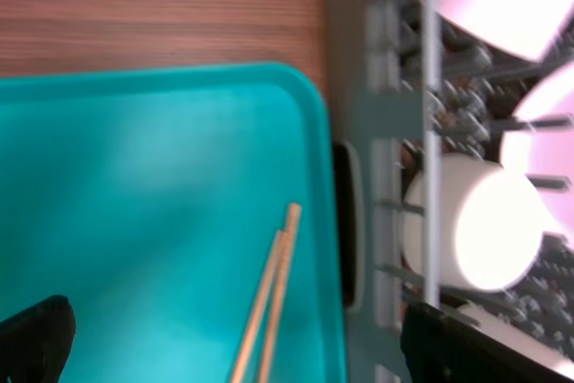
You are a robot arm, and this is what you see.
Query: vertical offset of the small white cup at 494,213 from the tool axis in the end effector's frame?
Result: It's 5.6 centimeters down in the gripper's frame.
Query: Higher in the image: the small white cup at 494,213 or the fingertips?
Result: In the image, the small white cup at 494,213 appears higher than the fingertips.
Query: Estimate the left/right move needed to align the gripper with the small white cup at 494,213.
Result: 19.3 centimeters to the right, more or less.
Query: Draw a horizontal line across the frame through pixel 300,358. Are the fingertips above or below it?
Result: The fingertips appear above pixel 300,358 in the frame.
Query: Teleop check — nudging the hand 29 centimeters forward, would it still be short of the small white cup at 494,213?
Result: No.
